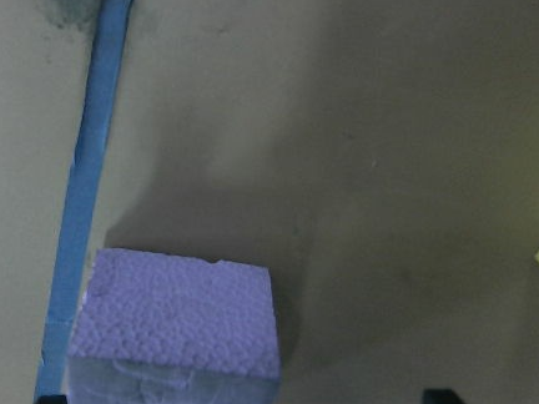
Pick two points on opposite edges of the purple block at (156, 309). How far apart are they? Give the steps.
Physical span: about 5.7 cm
Edge pixels: (84, 301), (275, 323)
Span in pixels = sqrt((275 - 84)^2 + (323 - 301)^2) = 192 px
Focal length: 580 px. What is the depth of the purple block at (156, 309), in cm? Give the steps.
Depth = focal length * physical span / span in pixels = 580 * 5.7 / 192 = 17.2 cm
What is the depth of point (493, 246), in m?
0.193
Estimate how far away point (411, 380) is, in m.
0.217
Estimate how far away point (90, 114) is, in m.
0.184
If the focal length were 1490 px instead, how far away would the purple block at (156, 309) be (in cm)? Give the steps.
Depth = focal length * physical span / span in pixels = 1490 * 5.7 / 192 = 44.2 cm
